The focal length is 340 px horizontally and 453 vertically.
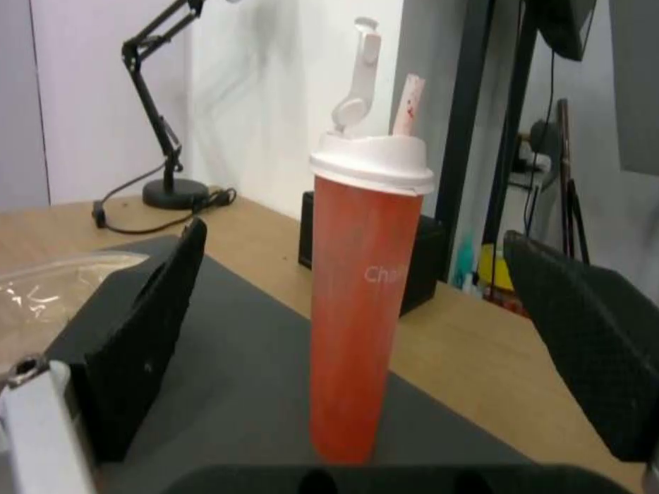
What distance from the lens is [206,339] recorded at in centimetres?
39.1

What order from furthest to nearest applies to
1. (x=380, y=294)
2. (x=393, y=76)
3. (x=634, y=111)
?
(x=634, y=111) → (x=393, y=76) → (x=380, y=294)

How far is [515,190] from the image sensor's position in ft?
4.631

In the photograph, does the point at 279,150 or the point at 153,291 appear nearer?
the point at 153,291

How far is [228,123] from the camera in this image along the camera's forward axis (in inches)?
37.23

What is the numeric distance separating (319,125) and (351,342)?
21.80 inches

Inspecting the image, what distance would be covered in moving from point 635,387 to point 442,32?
722mm

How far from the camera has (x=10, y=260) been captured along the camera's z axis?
490 millimetres

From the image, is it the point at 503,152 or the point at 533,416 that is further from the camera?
the point at 503,152

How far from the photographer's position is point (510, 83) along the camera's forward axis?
990 millimetres

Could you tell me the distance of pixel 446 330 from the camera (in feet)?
1.562

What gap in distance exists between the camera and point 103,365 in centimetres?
7.2

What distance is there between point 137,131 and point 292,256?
0.674 metres

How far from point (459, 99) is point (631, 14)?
0.996 metres

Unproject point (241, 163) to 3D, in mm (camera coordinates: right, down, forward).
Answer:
(-238, -170, 932)

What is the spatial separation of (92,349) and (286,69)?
77.2cm

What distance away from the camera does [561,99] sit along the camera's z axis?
1968 millimetres

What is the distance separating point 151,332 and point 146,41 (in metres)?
0.865

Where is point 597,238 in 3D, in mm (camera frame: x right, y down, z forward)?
(1625, -40, 2058)

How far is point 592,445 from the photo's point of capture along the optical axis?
33.1 centimetres

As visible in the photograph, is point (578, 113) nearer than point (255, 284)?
No

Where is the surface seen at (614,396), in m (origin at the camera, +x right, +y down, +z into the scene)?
(0.066, 0.026, 0.078)

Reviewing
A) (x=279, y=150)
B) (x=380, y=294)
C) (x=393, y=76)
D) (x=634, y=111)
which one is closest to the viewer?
(x=380, y=294)
